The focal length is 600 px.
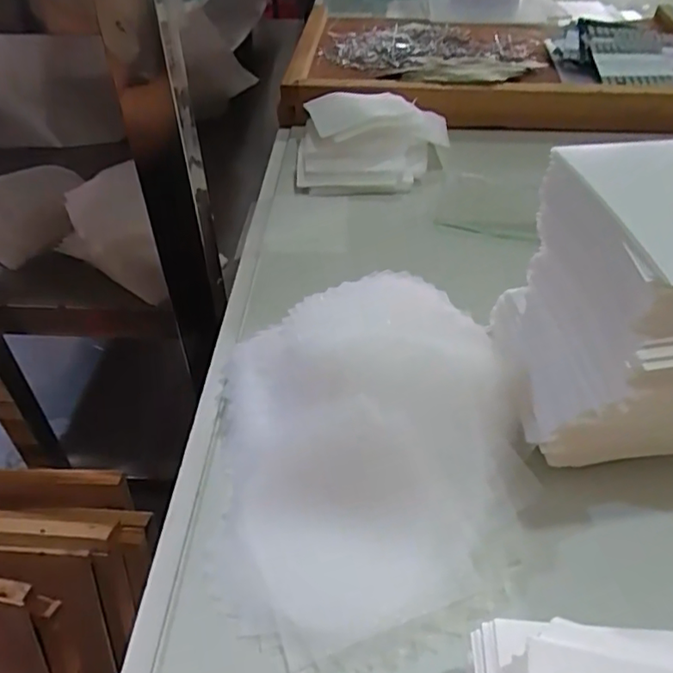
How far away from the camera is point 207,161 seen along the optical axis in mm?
868

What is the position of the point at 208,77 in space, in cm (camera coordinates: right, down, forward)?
(-16.4, -33.2, 76.3)

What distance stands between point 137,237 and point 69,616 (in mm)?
384

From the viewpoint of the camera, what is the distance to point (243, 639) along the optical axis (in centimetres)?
25.9

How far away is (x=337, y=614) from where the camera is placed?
0.259 meters

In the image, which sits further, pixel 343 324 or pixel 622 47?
pixel 622 47

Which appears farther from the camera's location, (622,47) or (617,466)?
(622,47)

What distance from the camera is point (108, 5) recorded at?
45.0 cm

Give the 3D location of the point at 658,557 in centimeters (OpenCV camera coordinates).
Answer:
(15.4, 10.6, 28.5)

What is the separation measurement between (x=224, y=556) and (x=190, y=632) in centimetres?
3.6

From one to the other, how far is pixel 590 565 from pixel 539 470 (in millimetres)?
48

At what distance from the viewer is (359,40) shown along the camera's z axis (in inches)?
29.32

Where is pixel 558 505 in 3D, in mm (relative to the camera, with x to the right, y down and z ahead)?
(110, 84, 294)

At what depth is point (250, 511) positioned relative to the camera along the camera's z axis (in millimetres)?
298

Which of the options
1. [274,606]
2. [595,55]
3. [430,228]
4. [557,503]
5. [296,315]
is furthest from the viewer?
[595,55]

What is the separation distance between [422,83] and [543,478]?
0.458m

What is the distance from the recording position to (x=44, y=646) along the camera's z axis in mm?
587

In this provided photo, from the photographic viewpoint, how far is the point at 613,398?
25.2cm

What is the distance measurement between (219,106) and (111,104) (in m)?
0.157

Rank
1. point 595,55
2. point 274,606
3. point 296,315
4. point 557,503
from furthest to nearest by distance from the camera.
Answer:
point 595,55
point 296,315
point 557,503
point 274,606

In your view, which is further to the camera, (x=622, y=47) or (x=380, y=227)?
(x=622, y=47)

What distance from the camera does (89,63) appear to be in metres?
0.638

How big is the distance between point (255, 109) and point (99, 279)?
39.4 cm
